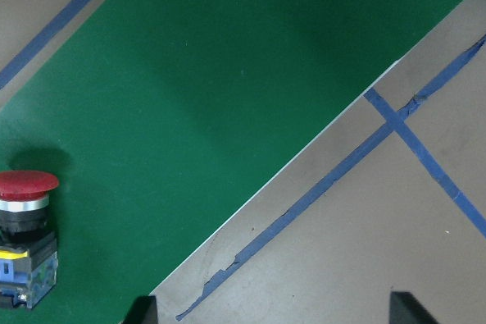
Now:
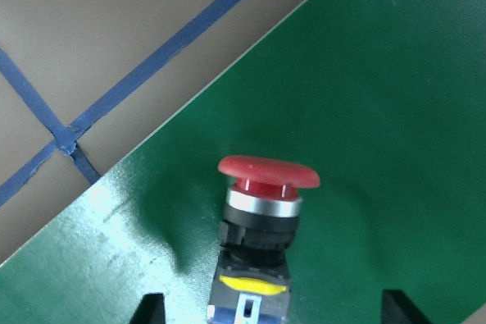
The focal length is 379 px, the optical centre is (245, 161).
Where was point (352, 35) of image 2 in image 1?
[144, 21]
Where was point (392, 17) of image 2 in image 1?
[171, 7]
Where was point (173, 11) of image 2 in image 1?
[47, 3]
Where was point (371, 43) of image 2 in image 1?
[158, 25]
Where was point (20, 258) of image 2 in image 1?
out of view
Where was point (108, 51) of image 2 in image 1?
[0, 37]
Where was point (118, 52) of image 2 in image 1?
[8, 38]
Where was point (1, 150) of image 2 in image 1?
out of view
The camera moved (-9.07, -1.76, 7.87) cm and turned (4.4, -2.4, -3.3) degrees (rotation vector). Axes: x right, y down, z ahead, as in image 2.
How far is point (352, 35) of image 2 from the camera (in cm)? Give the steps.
Match in image 1: (144, 21)
Lens distortion: small
With the camera's turn undone = (144, 21) rotated by (-4.4, 2.4, 3.3) degrees = (170, 49)
Shift in x = 170 - 352 = -182 px
Pixels from centre = 170 - 245 = -75 px
Depth = (focal length * move right - pixels from centre * move ahead) / shift = (379 * (-9.07) - (-75) * 7.87) / (-182) = (-3437.53 - (-590.25)) / (-182) = -2847.28 / (-182) = 15.6 cm
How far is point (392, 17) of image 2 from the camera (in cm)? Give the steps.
Match in image 1: (171, 7)
Lens distortion: small
With the camera's turn undone = (171, 7) rotated by (-4.4, 2.4, 3.3) degrees = (197, 37)
Shift in x = 197 - 392 = -195 px
Pixels from centre = 197 - 245 = -48 px
Depth = (focal length * move right - pixels from centre * move ahead) / shift = (379 * (-9.07) - (-48) * 7.87) / (-195) = (-3437.53 - (-377.76)) / (-195) = -3059.77 / (-195) = 15.7 cm
